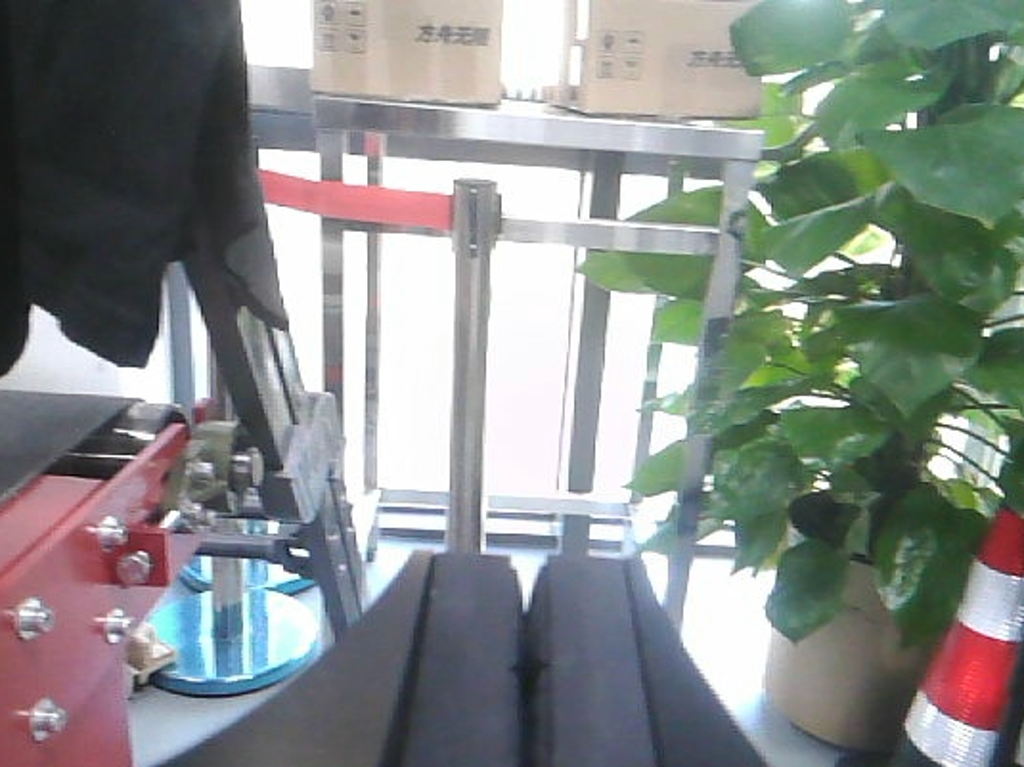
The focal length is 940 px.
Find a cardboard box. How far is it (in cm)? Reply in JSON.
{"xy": [389, 48], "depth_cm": 128.9}
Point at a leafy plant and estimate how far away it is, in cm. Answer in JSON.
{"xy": [883, 412], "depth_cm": 125.0}
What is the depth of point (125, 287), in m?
0.588
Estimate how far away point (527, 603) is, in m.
0.105
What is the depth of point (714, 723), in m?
0.085
